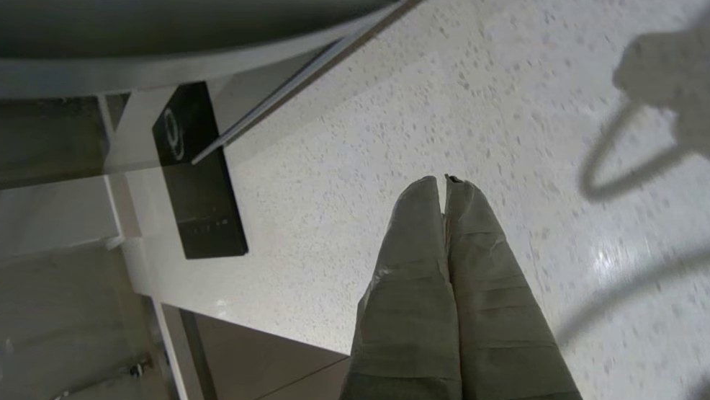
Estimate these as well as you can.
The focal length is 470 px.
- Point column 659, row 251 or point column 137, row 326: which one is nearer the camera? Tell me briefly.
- Closer: point column 659, row 251
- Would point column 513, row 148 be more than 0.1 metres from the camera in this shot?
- yes
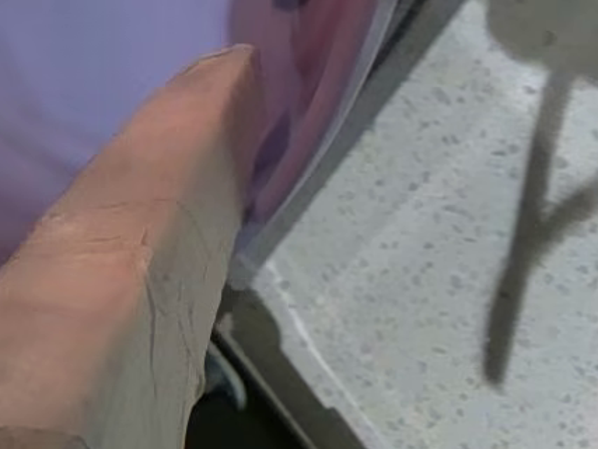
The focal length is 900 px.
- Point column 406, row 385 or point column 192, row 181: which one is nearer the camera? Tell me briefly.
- Closer: point column 192, row 181
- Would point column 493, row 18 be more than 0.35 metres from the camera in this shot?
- no
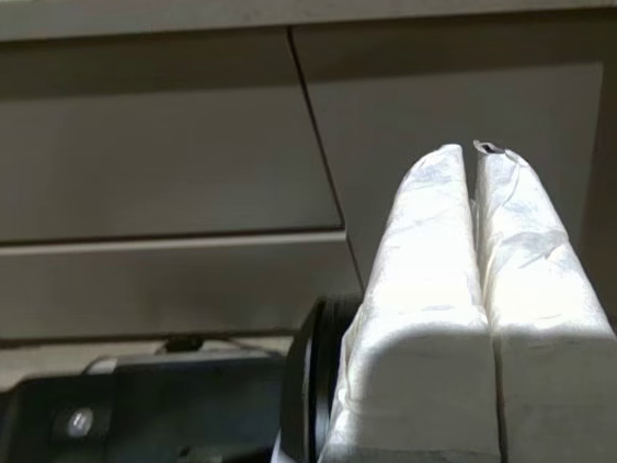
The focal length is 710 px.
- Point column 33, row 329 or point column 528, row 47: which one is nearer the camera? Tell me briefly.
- Closer: point column 528, row 47
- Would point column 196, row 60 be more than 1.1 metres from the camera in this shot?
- no
